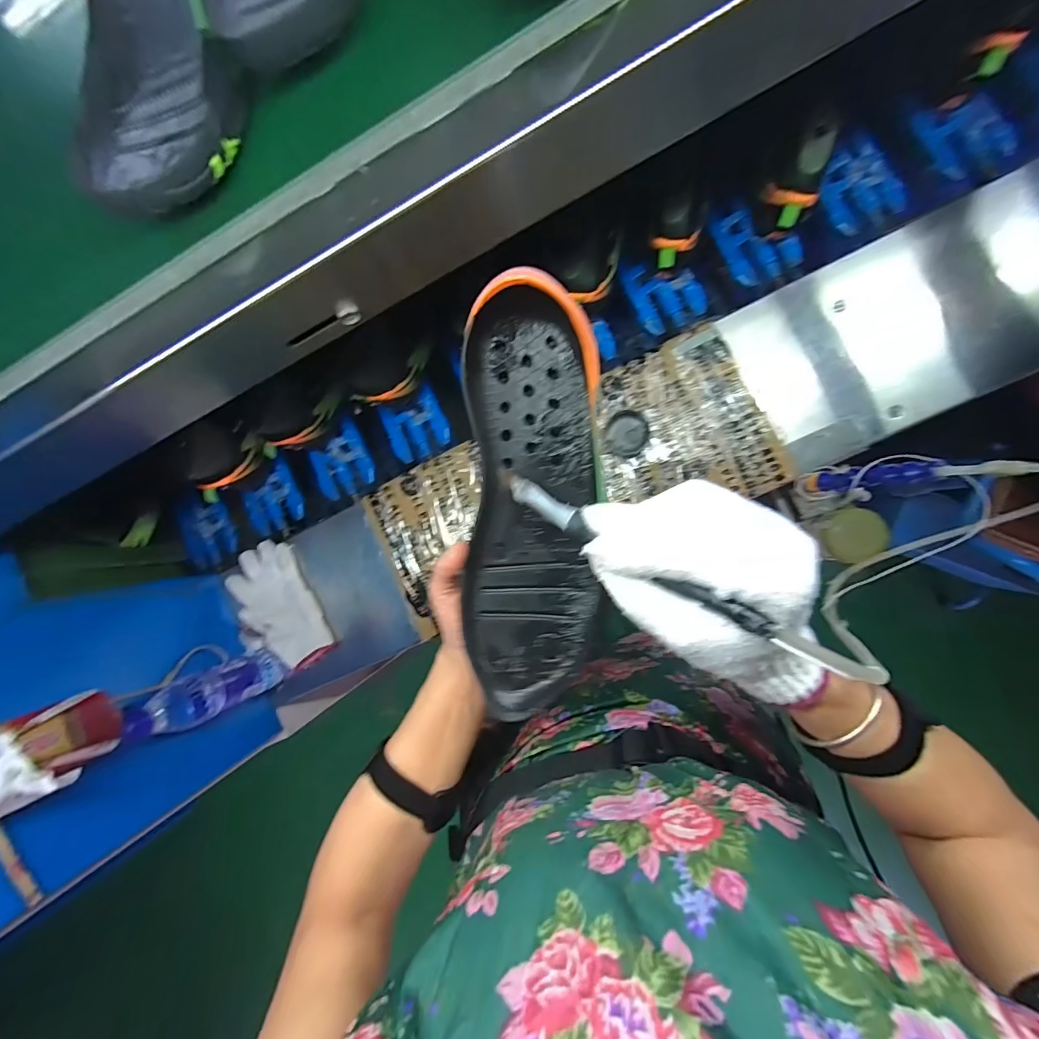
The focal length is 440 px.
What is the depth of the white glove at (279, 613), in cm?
69.5
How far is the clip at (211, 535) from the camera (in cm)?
76.7
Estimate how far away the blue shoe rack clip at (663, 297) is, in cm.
64.6
